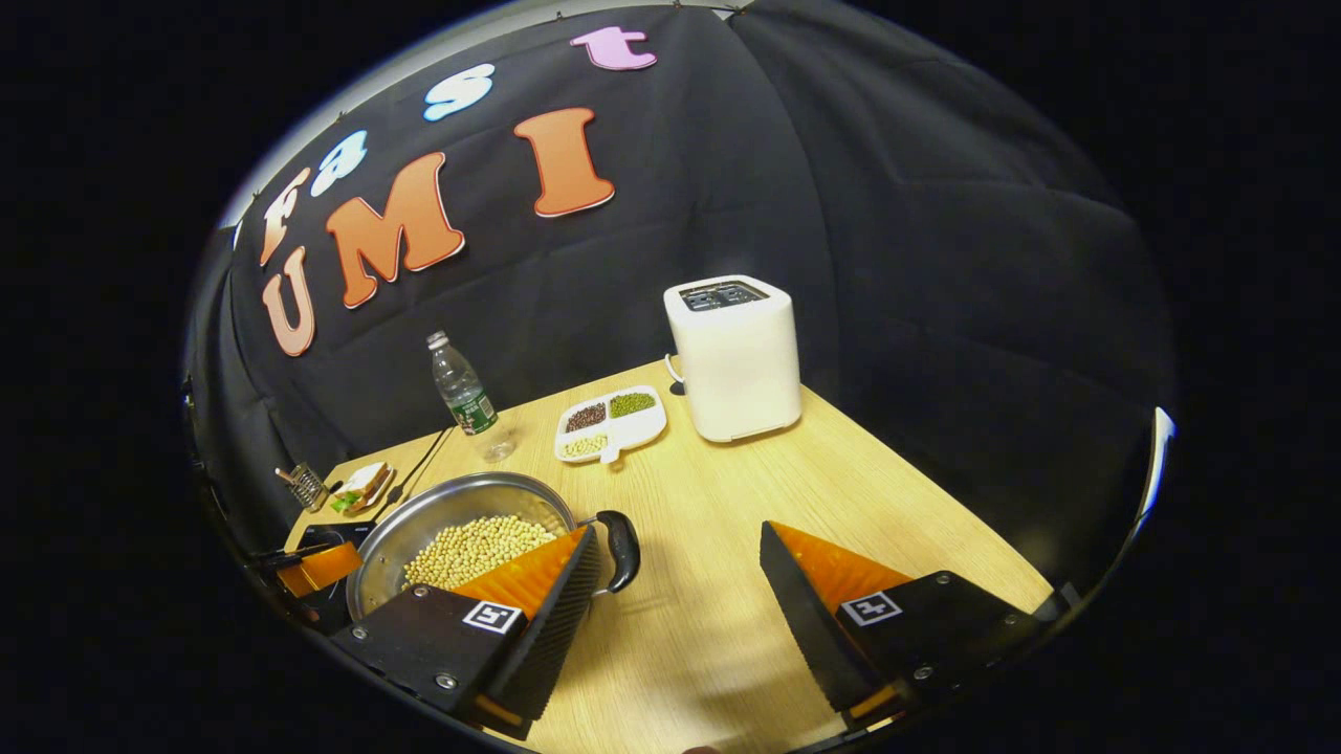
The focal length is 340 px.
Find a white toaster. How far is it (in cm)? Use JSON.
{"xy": [728, 312], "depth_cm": 28.0}
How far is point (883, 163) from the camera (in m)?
0.399
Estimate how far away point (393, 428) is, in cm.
61.3
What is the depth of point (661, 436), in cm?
40.0
